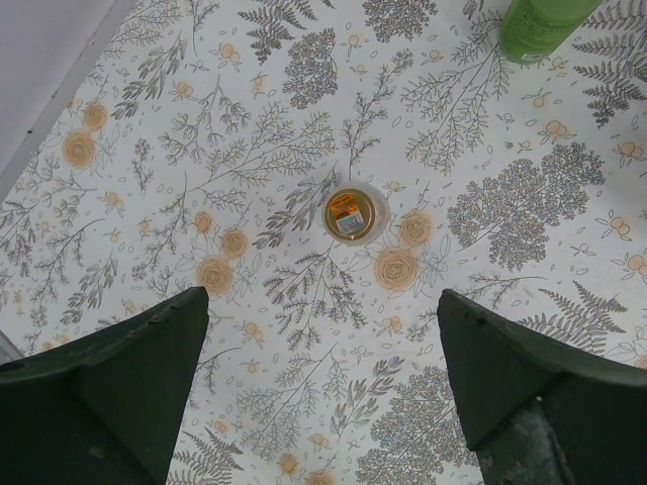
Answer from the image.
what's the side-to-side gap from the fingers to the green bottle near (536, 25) 144 millimeters right
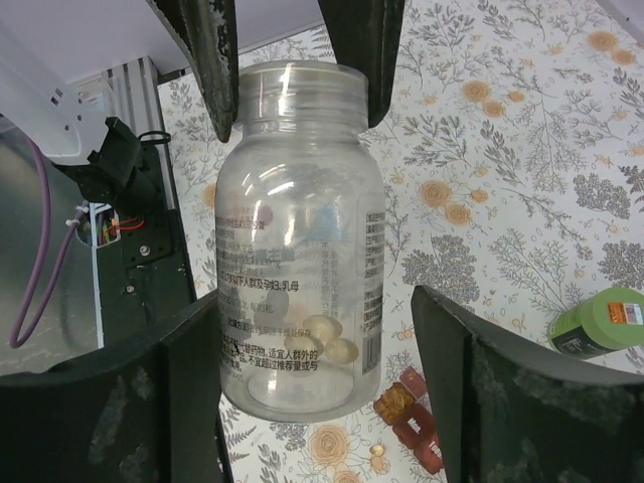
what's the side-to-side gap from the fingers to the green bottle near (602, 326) 232 millimeters right
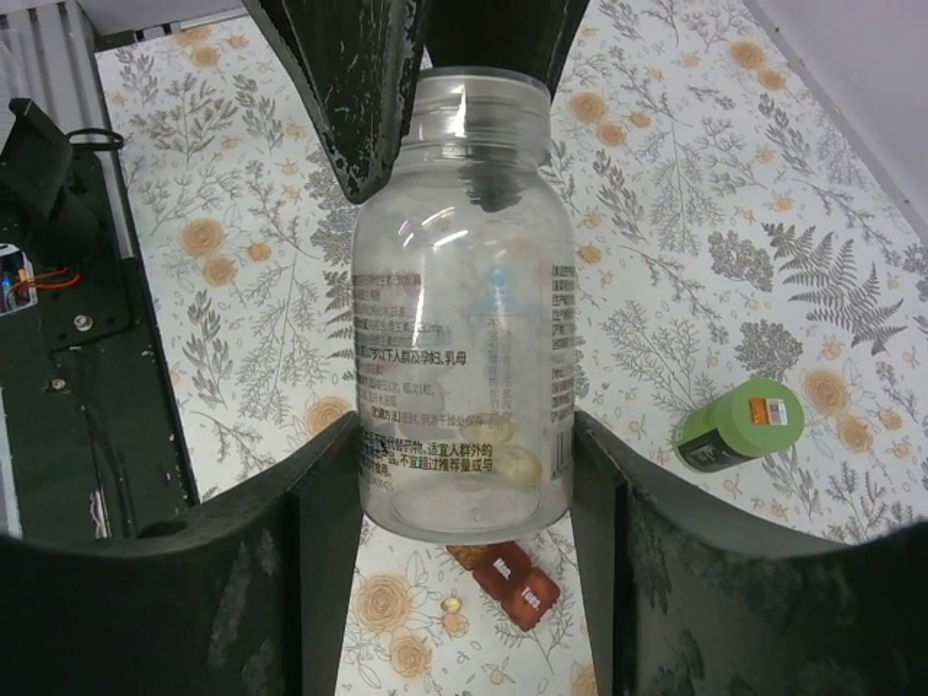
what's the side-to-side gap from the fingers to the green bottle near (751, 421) 188 millimeters right
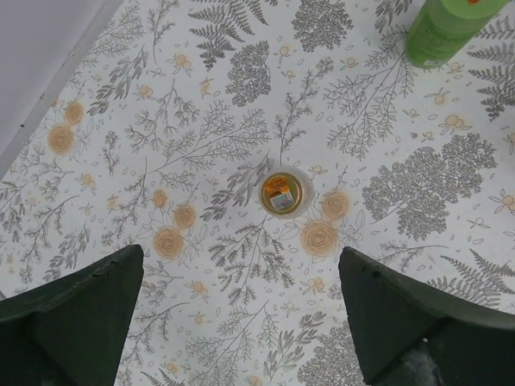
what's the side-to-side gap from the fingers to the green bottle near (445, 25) 154 millimeters right
